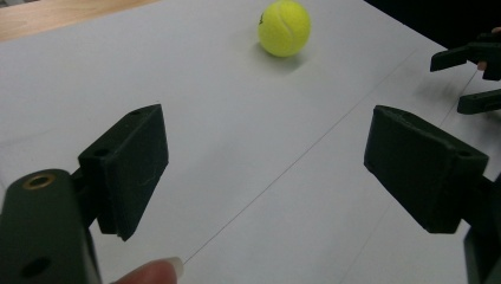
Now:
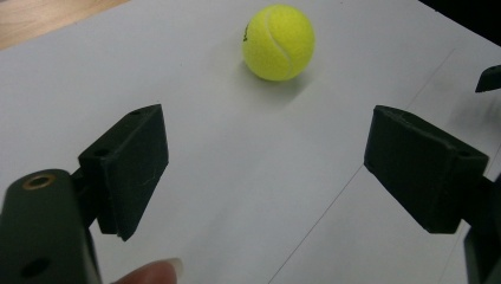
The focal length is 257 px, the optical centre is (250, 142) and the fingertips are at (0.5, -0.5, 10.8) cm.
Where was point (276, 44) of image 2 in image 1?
[284, 24]
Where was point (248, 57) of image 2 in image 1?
[262, 35]
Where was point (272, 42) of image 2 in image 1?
[281, 22]
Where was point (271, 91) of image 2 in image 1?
[278, 65]
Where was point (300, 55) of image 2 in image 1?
[301, 33]
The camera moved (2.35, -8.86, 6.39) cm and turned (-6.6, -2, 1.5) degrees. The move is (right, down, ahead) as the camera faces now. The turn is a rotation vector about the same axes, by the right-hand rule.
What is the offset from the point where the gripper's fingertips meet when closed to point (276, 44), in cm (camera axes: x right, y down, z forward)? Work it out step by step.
In image 1: (284, 24)
Lens distortion: small
Corrected for the turn = (284, 24) rotated by (6.6, 2, -1.5) degrees = (292, -16)
Parallax in y = -16 − 44 = -60 px
Pixels from centre = -16 − 142 = -158 px
Depth = (focal length × move down − pixels from centre × move ahead) / parallax = (257 × (-8.86) − (-158) × 6.39) / (-60) = (-2277.02 − (-1009.62)) / (-60) = -1267.4 / (-60) = 21.1 cm
Right of the camera = (x − centre x) × depth / focal length = (276 − 250) × 21.1 / 257 = 2.1 cm
Down from the camera = (y − centre y) × depth / focal length = (44 − 142) × 21.1 / 257 = -8.0 cm
Offset = (right, down, depth) − fingertips = (2.1, -8.0, 21.1) − (0.5, -0.5, 10.8) = (1.6, -7.5, 10.3) cm
Between the fingers? no
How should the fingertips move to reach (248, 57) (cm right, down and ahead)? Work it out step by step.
In image 1: (262, 35)
Lens distortion: small
Corrected for the turn = (262, 35) rotated by (6.6, 2, -1.5) degrees = (269, -2)
Parallax in y = -2 − 57 = -59 px
Pixels from centre = -2 − 142 = -144 px
Depth = (focal length × move down − pixels from centre × move ahead) / parallax = (257 × (-8.86) − (-144) × 6.39) / (-59) = (-2277.02 − (-920.16)) / (-59) = -1356.86 / (-59) = 23.0 cm
Right of the camera = (x − centre x) × depth / focal length = (248 − 250) × 23.0 / 257 = -0.2 cm
Down from the camera = (y − centre y) × depth / focal length = (57 − 142) × 23.0 / 257 = -7.6 cm
Offset = (right, down, depth) − fingertips = (-0.2, -7.6, 23.0) − (0.5, -0.5, 10.8) = (-0.7, -7.1, 12.2) cm
Between the fingers? no
